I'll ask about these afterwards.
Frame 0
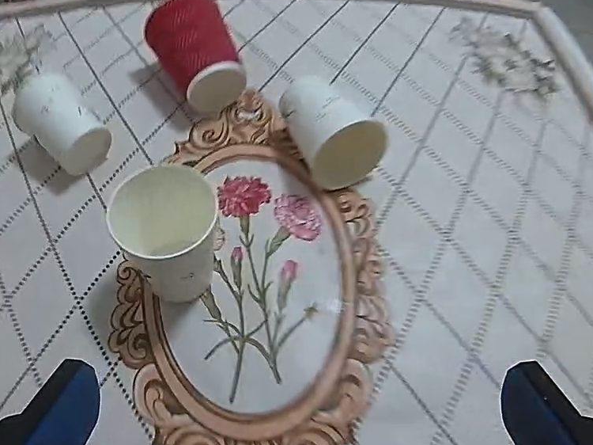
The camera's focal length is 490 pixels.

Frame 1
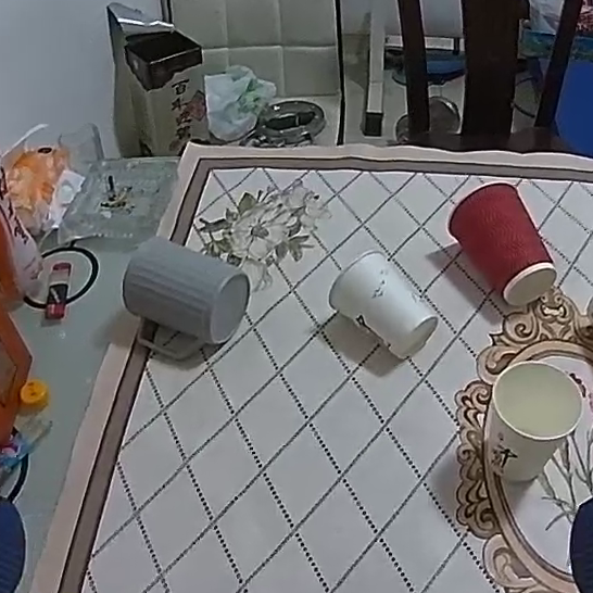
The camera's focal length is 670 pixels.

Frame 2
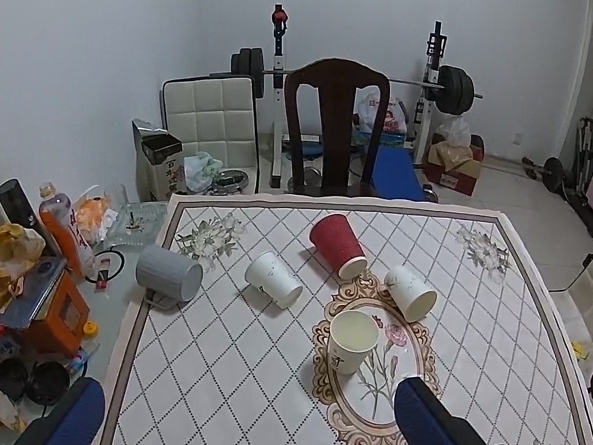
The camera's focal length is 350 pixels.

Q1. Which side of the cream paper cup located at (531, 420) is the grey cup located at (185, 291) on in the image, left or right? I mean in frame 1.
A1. Left.

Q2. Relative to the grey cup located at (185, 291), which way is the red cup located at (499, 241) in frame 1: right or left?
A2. Right.

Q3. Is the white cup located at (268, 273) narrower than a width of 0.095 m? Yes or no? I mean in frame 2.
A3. Yes.

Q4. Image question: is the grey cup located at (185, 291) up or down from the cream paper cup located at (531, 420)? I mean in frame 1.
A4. Up.

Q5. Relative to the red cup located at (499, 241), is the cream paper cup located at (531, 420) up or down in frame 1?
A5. Down.

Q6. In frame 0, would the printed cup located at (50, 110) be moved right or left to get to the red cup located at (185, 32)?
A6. Right.

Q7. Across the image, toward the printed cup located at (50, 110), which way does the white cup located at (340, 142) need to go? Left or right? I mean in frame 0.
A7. Left.

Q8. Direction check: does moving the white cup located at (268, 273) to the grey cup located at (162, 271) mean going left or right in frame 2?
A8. Left.

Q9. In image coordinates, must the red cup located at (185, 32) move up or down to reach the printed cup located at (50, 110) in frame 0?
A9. Down.

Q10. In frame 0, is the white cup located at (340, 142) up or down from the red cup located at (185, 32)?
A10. Down.

